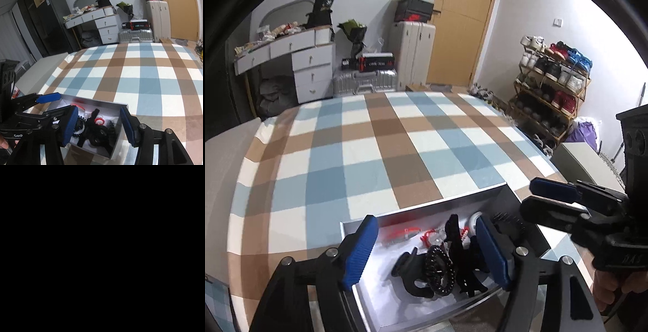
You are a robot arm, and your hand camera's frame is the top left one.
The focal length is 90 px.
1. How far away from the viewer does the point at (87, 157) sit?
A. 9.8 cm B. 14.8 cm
B
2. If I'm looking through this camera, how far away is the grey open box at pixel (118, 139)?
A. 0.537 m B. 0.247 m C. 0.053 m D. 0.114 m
D
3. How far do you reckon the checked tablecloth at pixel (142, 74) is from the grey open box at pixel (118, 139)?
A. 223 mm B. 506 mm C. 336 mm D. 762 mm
A
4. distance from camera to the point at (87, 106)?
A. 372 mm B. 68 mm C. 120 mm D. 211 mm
D
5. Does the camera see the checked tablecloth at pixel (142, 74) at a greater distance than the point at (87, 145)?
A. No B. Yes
B
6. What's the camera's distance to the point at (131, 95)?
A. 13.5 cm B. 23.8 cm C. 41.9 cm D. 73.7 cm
B
